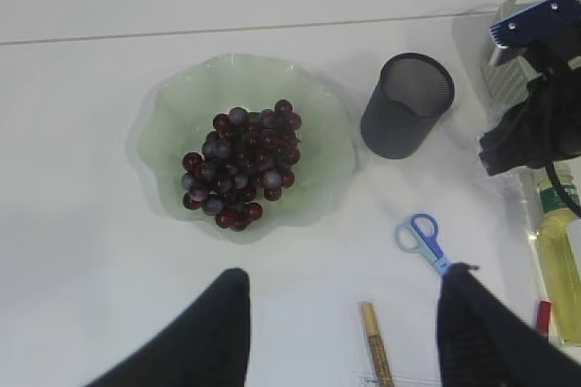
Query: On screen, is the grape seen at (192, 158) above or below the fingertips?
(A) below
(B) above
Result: B
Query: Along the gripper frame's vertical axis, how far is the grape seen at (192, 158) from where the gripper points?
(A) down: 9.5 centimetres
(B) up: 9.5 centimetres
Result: A
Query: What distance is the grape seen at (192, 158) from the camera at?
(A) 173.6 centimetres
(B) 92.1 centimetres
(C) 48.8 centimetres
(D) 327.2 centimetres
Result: C
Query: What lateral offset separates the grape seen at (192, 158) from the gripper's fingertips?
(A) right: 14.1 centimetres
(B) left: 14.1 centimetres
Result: B
